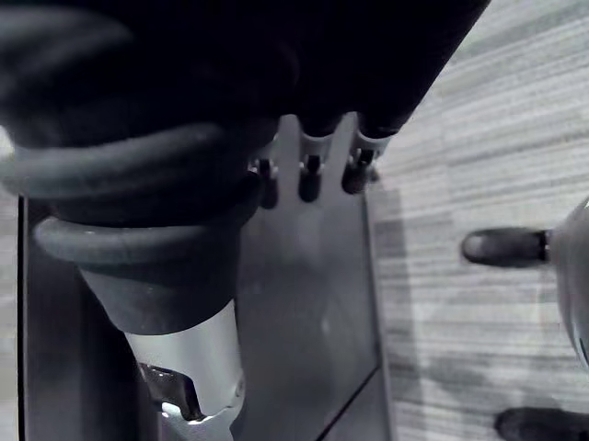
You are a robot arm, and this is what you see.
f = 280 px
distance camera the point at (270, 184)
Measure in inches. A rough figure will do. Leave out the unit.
6
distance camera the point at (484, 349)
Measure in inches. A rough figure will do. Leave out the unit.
19
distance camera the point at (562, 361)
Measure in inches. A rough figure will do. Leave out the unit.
17
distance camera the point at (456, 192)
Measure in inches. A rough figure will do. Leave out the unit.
21
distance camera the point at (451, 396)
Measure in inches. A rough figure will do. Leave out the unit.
20
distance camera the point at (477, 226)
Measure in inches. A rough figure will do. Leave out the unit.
20
